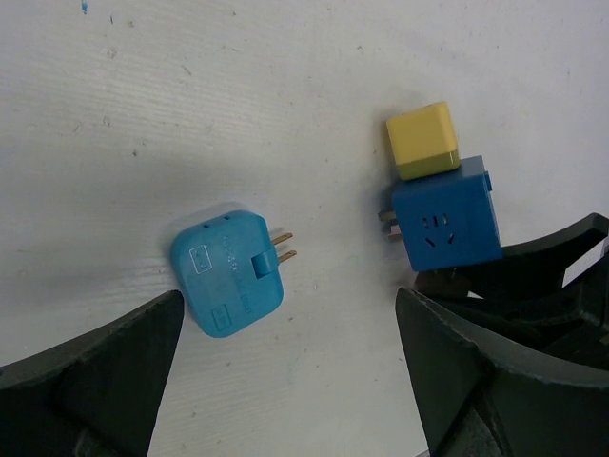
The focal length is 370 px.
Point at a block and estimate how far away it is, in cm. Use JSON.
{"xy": [422, 133], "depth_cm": 24.8}
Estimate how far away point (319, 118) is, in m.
0.237
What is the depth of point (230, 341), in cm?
23.3
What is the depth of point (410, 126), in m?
0.249
